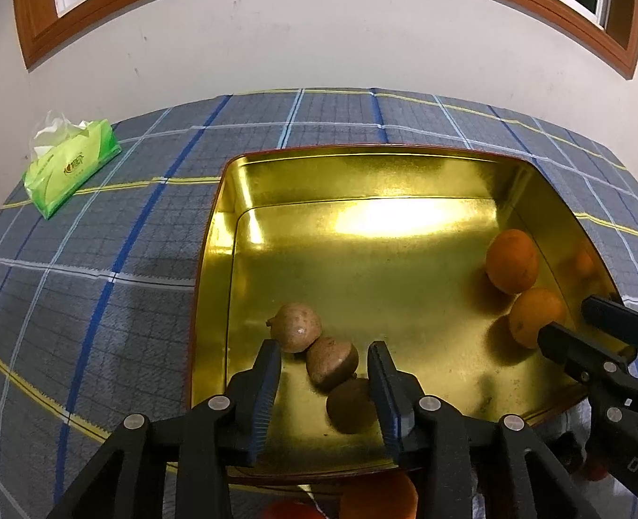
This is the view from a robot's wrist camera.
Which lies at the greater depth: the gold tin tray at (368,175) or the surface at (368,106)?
The surface at (368,106), by depth.
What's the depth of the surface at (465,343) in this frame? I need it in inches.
Close to 5.8 inches.
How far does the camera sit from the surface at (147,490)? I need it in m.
Approximately 0.043 meters.
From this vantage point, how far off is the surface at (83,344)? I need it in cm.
Maybe 14.3 centimeters.
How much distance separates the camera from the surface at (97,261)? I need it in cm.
Depth: 18.8 centimeters.
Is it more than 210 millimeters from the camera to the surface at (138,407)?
No.
